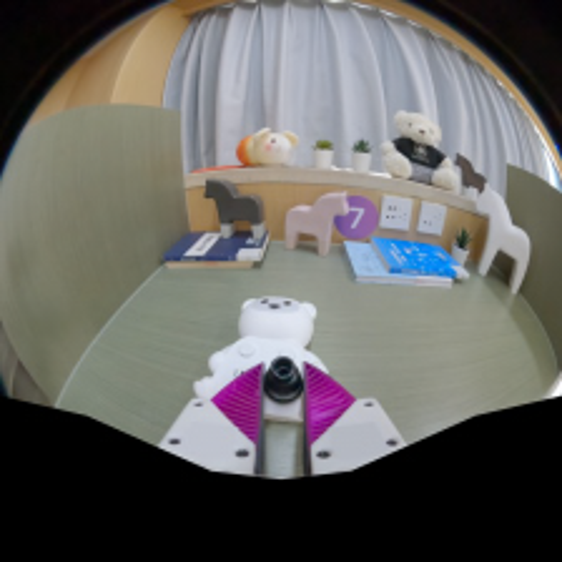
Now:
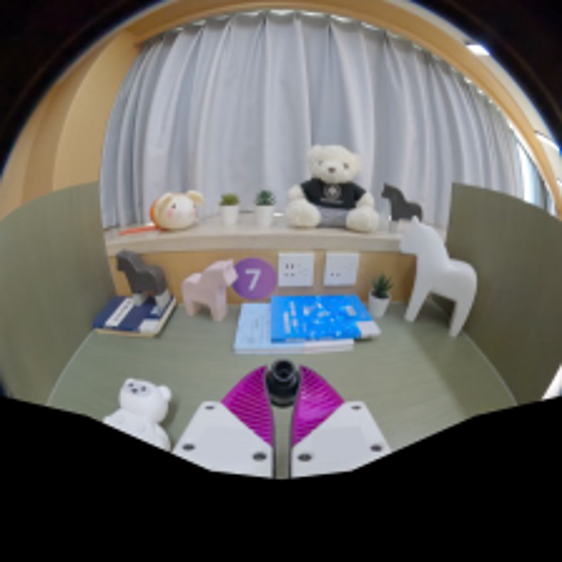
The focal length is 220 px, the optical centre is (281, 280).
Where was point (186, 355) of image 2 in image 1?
[301, 282]
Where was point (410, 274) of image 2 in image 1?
[481, 233]
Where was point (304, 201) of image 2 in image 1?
[399, 155]
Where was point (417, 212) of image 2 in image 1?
[483, 182]
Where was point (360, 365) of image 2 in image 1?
[461, 299]
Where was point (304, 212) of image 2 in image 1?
[402, 162]
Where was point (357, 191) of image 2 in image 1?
[439, 155]
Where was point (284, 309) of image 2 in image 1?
[389, 248]
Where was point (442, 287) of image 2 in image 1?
[508, 246]
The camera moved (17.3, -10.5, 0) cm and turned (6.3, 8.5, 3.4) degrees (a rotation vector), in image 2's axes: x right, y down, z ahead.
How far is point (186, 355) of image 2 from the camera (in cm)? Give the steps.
Match in image 1: (301, 282)
Lens distortion: too large to triangulate
Depth: about 40.4 cm
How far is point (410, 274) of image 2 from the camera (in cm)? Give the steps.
Match in image 1: (481, 233)
Lens distortion: too large to triangulate
Depth: about 56.5 cm
